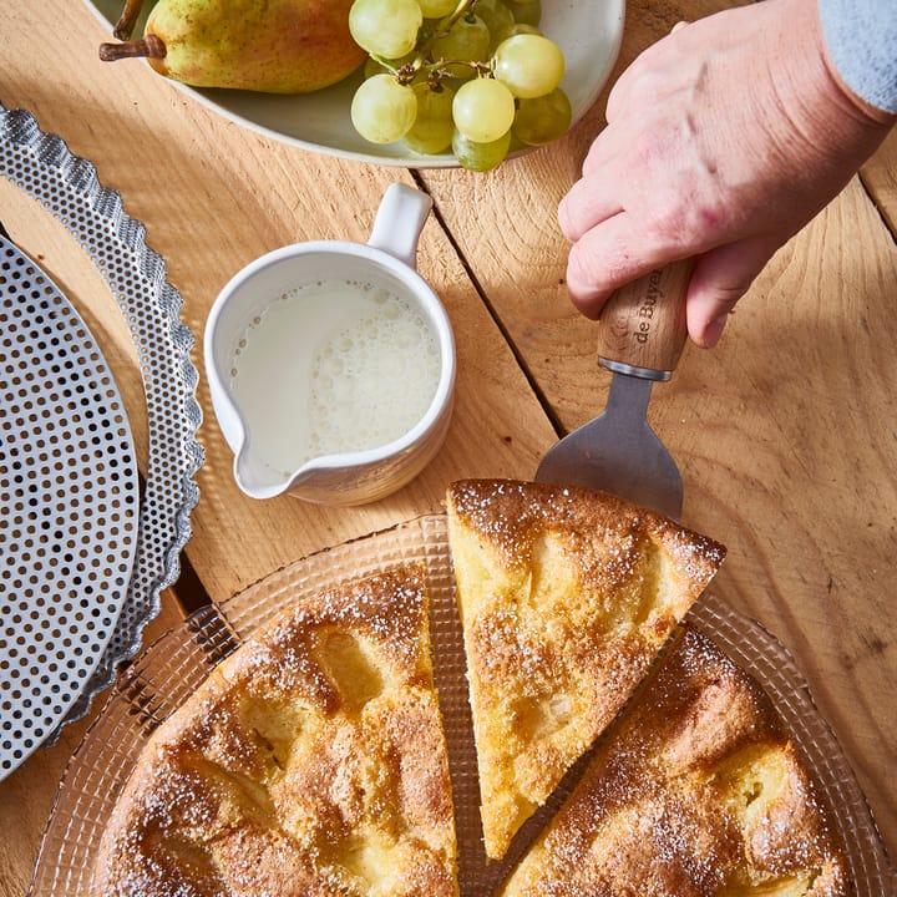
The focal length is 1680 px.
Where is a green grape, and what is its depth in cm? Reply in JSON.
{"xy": [431, 120], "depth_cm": 56.6}
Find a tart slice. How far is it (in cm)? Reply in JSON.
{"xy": [558, 626], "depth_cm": 55.0}
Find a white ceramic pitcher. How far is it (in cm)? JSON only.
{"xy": [312, 269], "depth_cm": 56.3}
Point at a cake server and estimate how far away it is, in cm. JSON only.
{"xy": [623, 419], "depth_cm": 57.1}
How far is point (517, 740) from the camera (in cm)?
55.1
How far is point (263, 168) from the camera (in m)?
0.606
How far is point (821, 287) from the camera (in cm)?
60.2
